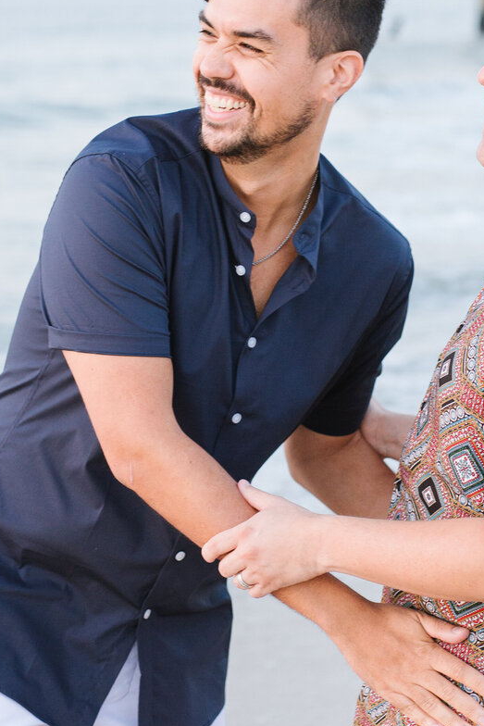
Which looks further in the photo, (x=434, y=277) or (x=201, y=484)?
(x=434, y=277)

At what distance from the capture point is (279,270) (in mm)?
2571

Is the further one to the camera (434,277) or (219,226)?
(434,277)

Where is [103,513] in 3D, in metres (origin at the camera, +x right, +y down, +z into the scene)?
(-0.21, 0.23, 2.45)

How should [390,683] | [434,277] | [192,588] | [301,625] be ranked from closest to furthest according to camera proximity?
[390,683], [192,588], [301,625], [434,277]

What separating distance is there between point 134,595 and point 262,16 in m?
0.93

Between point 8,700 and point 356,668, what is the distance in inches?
21.6

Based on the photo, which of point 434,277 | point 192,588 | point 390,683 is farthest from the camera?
point 434,277

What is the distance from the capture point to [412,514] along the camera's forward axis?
2247 mm

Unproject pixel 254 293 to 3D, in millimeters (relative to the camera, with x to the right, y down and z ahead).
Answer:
(19, -113, 2554)

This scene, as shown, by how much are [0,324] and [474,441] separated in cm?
816

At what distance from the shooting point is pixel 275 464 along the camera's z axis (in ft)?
22.8

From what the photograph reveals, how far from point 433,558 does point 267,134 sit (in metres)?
0.76

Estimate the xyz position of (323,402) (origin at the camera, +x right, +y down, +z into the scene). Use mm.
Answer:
(142, 68, 2780)

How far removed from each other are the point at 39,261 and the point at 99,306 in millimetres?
144

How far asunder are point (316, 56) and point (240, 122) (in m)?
0.18

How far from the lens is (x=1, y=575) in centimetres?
248

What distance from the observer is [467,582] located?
2026 millimetres

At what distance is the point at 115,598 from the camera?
2.52 m

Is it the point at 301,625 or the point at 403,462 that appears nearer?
the point at 403,462

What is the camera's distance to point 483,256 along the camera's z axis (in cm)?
1224

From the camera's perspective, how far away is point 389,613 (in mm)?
2227

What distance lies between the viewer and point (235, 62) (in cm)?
245
